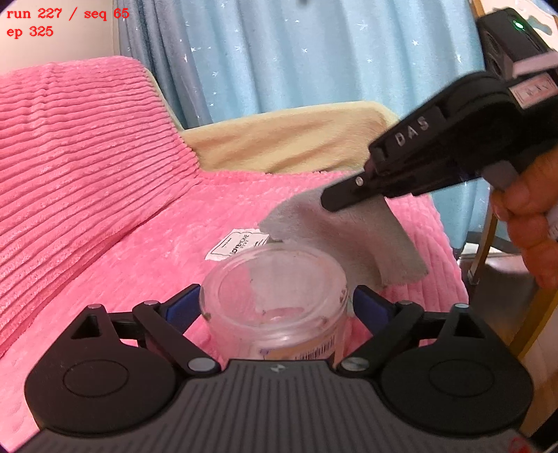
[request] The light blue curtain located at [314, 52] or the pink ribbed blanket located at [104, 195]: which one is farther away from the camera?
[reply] the light blue curtain
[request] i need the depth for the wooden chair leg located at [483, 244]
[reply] 65.3 cm
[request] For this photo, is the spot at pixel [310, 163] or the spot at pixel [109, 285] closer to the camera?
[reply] the spot at pixel [109, 285]
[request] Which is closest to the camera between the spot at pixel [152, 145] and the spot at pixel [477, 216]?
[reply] the spot at pixel [152, 145]
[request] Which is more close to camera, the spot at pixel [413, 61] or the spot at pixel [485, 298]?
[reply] the spot at pixel [413, 61]
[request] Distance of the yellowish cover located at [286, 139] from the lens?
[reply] 64.1 cm
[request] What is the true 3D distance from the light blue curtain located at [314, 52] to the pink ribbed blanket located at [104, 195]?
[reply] 67.0 cm
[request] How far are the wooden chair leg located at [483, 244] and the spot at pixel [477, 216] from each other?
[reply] 11.1 cm
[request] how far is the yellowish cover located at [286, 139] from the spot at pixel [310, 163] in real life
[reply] 8.9 cm
